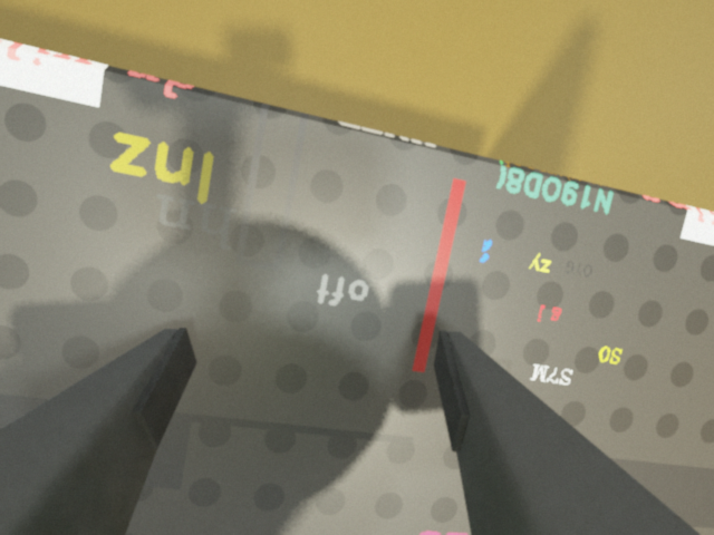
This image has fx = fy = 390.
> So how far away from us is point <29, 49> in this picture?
9.7 cm.
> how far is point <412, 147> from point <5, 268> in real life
11.5 cm.
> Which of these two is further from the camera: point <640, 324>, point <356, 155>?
Point <640, 324>.
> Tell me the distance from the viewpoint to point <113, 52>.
65.2 cm.
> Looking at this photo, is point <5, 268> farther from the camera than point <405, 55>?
No.
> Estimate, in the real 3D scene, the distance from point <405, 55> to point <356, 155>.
71.9 cm.
